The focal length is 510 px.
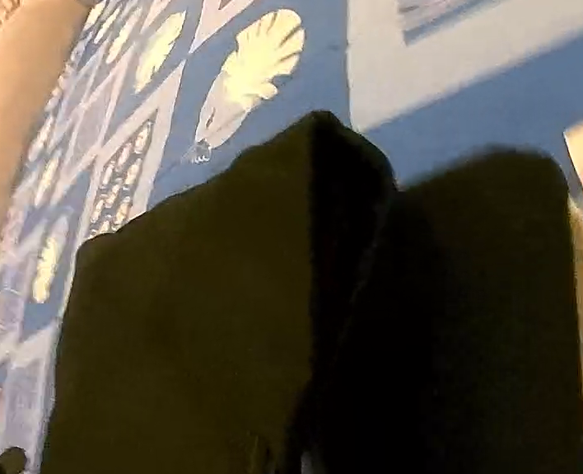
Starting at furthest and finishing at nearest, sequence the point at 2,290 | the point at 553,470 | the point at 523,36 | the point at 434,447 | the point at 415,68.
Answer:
1. the point at 2,290
2. the point at 415,68
3. the point at 523,36
4. the point at 434,447
5. the point at 553,470

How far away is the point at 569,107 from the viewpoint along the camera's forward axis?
168mm

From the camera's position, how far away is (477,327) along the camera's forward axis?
15.3 centimetres

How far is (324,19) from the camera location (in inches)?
13.05

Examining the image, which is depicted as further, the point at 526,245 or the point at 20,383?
the point at 20,383

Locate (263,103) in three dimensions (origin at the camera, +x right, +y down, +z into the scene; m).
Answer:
(-0.019, -0.094, 0.346)

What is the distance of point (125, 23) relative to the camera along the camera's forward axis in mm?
957

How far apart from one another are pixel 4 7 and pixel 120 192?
1346mm

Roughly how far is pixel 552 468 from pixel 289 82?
281 mm

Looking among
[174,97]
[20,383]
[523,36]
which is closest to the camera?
[523,36]

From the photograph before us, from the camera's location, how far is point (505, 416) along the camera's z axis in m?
0.135

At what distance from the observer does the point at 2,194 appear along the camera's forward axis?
117.1 centimetres

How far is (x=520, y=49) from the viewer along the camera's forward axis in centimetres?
19.6

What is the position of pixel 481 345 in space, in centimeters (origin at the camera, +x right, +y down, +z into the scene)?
(6.0, 3.3, 15.0)

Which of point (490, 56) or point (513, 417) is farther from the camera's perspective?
point (490, 56)

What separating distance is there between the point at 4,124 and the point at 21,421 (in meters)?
0.987

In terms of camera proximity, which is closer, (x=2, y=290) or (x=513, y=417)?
(x=513, y=417)

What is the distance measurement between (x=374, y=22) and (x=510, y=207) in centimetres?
17.3

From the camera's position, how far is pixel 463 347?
0.506 ft

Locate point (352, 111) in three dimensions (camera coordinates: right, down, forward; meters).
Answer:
(0.032, -0.068, 0.267)

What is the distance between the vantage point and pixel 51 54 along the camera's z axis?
53.96 inches

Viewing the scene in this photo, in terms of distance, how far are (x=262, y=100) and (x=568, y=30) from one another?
215 millimetres

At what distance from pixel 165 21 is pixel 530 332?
0.694 m
